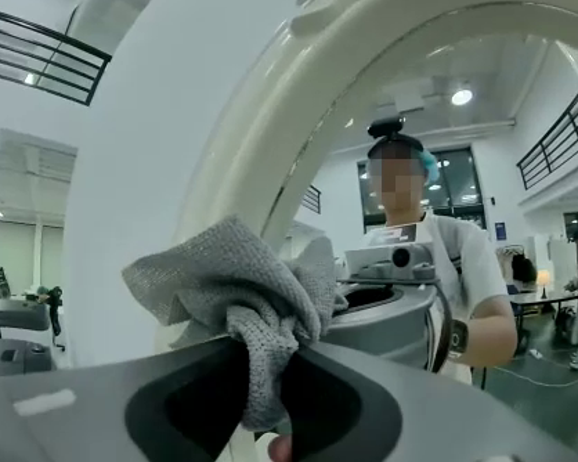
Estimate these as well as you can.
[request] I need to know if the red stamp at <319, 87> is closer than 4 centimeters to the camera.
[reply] Not in the image.
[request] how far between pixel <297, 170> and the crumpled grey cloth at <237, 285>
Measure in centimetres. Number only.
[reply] 7.3
